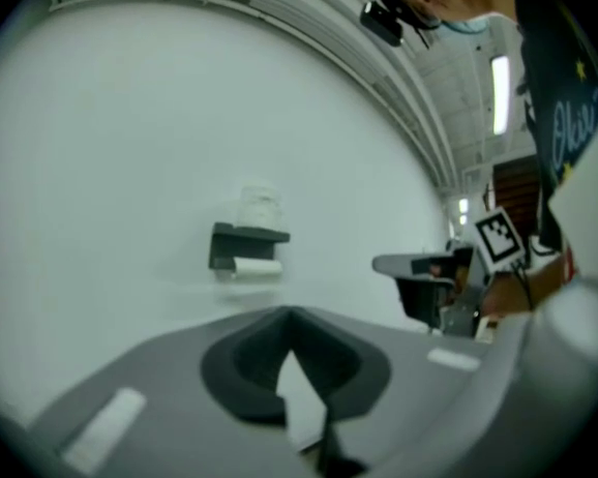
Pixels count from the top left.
I want to know how far the spot at pixel 424,214 is from the camera.
Answer: Somewhere near 1397 millimeters.
Please verify whether the lens is less than 200 millimeters from the holder at 246,243.
Answer: No
How far does the spot at pixel 407,151 sit from the holder at 246,243?
Answer: Just about 1903 millimeters.
I'd like to know the distance between the spot at pixel 227,101 and the spot at pixel 335,147.
Answer: Looks like 483 millimeters.
Give me the depth of the spot at pixel 333,145.
Answer: Maybe 630 millimeters.
